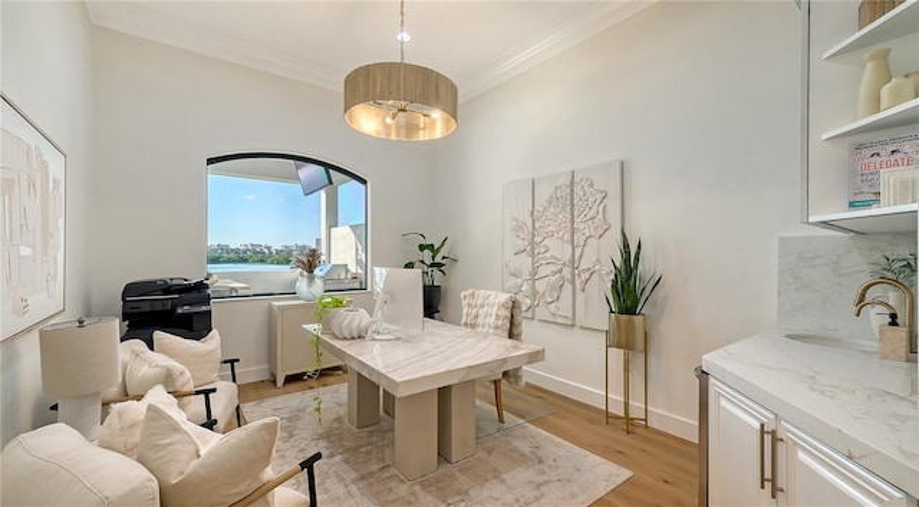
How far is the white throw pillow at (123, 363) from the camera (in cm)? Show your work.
Edges: (134, 339), (106, 401)
True size ≈ 36.7 cm
Apparent size = sqrt((134 - 106)^2 + (401 - 339)^2) = 68 px
Focal length ≈ 380 px
Depth = focal length * true size / apparent size = 380 * 36.7 / 68 = 205.1 cm
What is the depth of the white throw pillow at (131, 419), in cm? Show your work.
Edges: (103, 447), (171, 394)
True size ≈ 27.8 cm
Apparent size = sqrt((171 - 103)^2 + (447 - 394)^2) = 86 px
Depth = focal length * true size / apparent size = 380 * 27.8 / 86 = 122.8 cm
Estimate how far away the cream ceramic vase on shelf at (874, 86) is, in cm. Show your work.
Edges: (881, 48), (865, 118)
True size ≈ 27.8 cm
Apparent size = sqrt((881 - 865)^2 + (118 - 48)^2) = 72 px
Depth = focal length * true size / apparent size = 380 * 27.8 / 72 = 146.7 cm
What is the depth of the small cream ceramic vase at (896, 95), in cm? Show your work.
Edges: (879, 105), (918, 91)
True size ≈ 15.2 cm
Apparent size = sqrt((918 - 879)^2 + (105 - 91)^2) = 41 px
Depth = focal length * true size / apparent size = 380 * 15.2 / 41 = 140.9 cm
